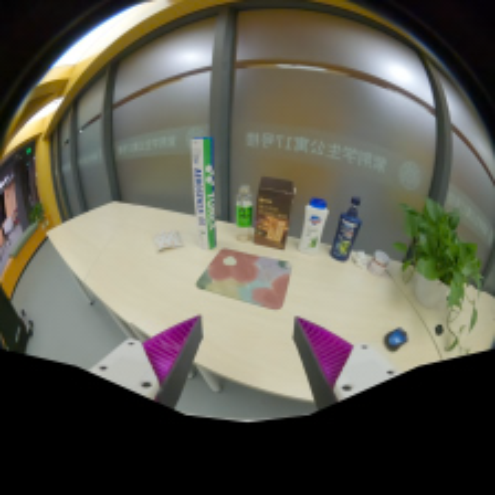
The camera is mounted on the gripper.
<question>In camera depth, does carrying the white bottle located at x=314, y=224 to the small dark mouse take it farther from the lens or closer to the lens?</question>
<answer>Closer.</answer>
<question>The tall green-and-white tube stays where it is. Does the small dark mouse need to be moved left or right to reach it?</question>
<answer>Left.</answer>
<question>which direction does the white bottle located at x=314, y=224 need to be dragged to reach the small dark mouse, right or left?</question>
<answer>Right.</answer>
<question>With the tall green-and-white tube as the goal, is the required motion of the dark blue bottle located at x=345, y=230 to the left or to the right in the image?</question>
<answer>Left.</answer>
